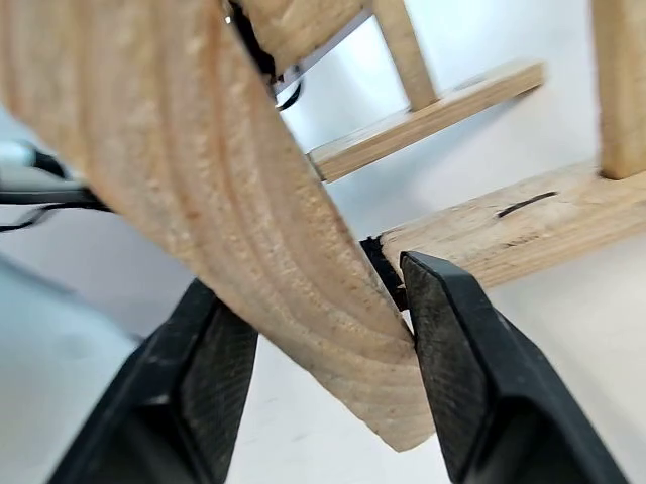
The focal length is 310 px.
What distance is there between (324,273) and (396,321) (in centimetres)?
2.6

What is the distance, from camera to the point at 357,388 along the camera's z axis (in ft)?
0.271

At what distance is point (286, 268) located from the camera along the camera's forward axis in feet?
0.207

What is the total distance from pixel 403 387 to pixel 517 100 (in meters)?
0.251

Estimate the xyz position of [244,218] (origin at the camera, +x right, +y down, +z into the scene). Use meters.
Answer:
(-0.016, -0.006, 0.058)

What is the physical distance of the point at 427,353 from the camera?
0.248 feet

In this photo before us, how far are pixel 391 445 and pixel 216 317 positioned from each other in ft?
0.253

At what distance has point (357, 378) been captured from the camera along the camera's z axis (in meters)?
0.081

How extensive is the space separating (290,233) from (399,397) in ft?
0.196

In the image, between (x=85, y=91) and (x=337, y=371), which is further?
(x=337, y=371)

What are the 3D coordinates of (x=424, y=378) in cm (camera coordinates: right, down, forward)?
(2.4, 3.3, 7.9)

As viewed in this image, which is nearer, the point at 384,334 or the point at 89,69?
the point at 89,69

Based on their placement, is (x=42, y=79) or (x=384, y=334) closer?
(x=42, y=79)

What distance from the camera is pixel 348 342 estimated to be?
0.075 m

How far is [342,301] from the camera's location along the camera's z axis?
2.77 inches

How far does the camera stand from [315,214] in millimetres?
62

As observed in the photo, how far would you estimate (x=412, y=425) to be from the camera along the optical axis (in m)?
0.096

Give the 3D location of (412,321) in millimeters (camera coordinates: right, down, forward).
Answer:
(23, 20, 86)

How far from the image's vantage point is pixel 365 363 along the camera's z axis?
0.258ft
